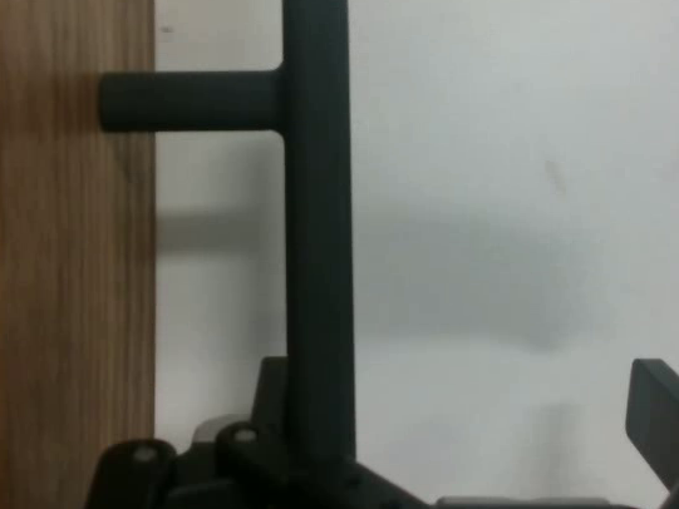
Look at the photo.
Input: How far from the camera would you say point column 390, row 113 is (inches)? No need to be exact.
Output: 10 in
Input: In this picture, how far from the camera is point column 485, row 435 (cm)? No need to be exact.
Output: 24 cm
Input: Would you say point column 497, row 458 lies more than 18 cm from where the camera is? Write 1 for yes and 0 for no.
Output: 1
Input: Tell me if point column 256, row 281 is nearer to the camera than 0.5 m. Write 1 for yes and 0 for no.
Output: 1
